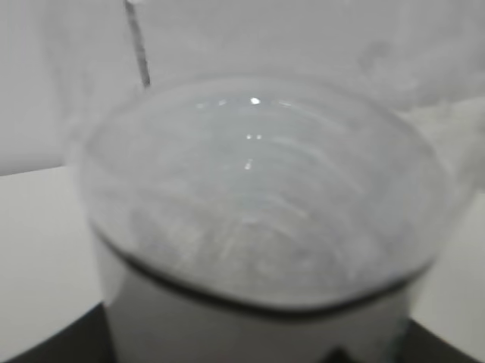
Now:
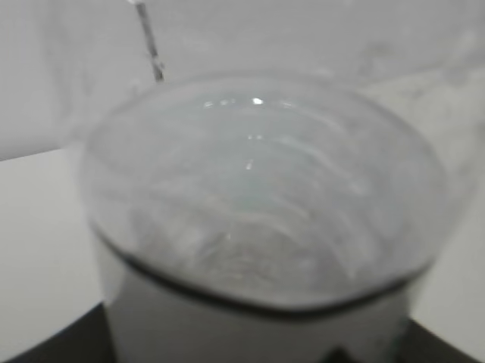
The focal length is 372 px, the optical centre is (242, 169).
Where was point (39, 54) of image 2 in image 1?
[38, 82]
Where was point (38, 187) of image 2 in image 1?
[30, 202]
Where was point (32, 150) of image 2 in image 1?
[27, 166]
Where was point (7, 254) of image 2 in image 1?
[2, 265]
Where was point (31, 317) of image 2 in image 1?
[21, 322]
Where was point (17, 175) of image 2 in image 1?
[12, 190]
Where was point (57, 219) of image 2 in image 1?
[47, 234]
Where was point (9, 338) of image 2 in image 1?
[2, 339]
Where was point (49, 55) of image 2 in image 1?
[47, 84]
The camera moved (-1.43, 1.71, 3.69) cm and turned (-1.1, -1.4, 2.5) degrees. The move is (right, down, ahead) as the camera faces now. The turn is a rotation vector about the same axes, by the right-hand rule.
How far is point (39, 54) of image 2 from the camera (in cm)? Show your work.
Same point in image 1: (38, 82)
Lens distortion: small
With the camera's turn undone = (38, 82) rotated by (1.1, 1.4, -2.5) degrees = (45, 84)
Disparity in y = 84 - 54 = 30 px
Pixels from centre = 84 - 169 = -85 px
Depth = (focal length · move down - pixels from centre · move ahead) / disparity = (372 · 1.71 - (-85) · 3.69) / 30 = (636.12 - (-313.65)) / 30 = 949.77 / 30 = 31.7 cm
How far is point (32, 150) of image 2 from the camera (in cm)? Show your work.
Same point in image 1: (27, 166)
Lens distortion: small
With the camera's turn undone = (27, 166) rotated by (1.1, 1.4, -2.5) degrees = (39, 168)
Disparity in y = 168 - 150 = 18 px
Pixels from centre = 168 - 169 = -1 px
Depth = (focal length · move down - pixels from centre · move ahead) / disparity = (372 · 1.71 - (-1) · 3.69) / 18 = (636.12 - (-3.69)) / 18 = 639.81 / 18 = 35.5 cm
